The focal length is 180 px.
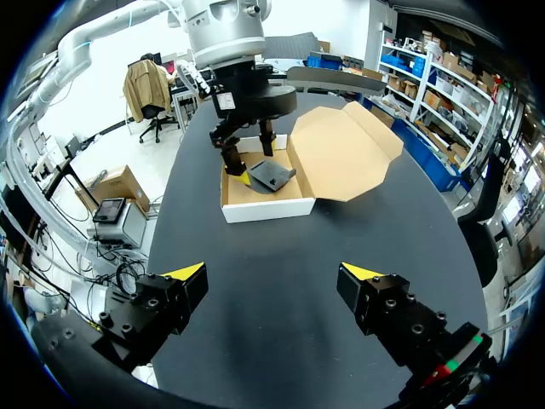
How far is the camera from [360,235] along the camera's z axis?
275 mm

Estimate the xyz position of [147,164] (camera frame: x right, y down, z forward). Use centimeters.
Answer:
(-140.0, -44.2, 158.4)

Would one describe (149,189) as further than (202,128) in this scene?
Yes

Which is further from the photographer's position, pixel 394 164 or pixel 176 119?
pixel 176 119

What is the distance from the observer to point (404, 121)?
1.91 m

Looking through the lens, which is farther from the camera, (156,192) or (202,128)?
(156,192)

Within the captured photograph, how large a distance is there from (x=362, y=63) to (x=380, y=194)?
3.49 metres

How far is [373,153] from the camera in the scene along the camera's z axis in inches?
10.13

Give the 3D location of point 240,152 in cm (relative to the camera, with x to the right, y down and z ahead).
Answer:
(-8.1, -12.6, 40.9)

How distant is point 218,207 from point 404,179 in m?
0.45

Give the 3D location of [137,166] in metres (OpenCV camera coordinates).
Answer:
(-1.570, -0.440, 1.580)

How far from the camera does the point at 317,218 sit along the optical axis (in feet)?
0.97

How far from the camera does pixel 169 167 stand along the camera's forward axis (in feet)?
5.06

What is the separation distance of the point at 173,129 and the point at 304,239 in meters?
2.54

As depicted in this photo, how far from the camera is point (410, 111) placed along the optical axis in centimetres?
202.8

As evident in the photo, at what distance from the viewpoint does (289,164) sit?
0.38 metres

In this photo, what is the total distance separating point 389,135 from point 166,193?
1.446ft

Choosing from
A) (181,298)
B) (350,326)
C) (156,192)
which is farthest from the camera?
(156,192)

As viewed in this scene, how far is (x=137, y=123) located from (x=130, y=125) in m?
0.19

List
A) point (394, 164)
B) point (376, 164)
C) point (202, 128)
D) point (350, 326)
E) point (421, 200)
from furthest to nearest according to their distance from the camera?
1. point (202, 128)
2. point (394, 164)
3. point (421, 200)
4. point (376, 164)
5. point (350, 326)

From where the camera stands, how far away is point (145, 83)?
1.26m

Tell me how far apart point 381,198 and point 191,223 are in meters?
0.37

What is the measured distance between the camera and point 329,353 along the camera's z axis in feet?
0.53
